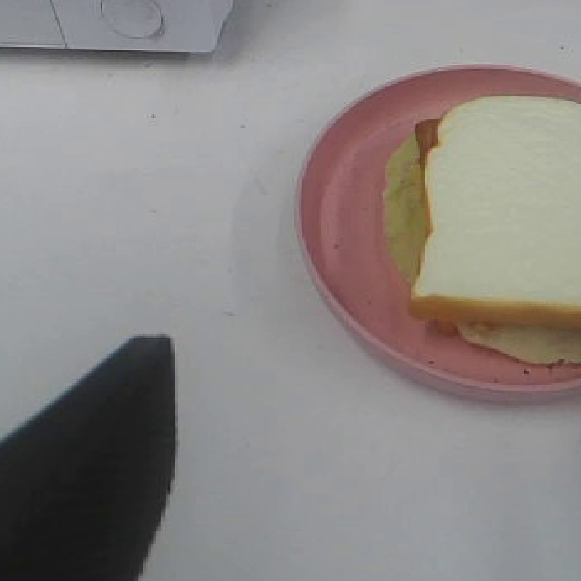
Operator: If this photo were rotated 360 degrees, which side would the sandwich seen at (x=528, y=210) be on, right or left?
Robot: right
Operator: Seen from the wrist camera, if the gripper carried a box over to the sandwich seen at (x=528, y=210), which way would the gripper move, right or left?
Robot: right
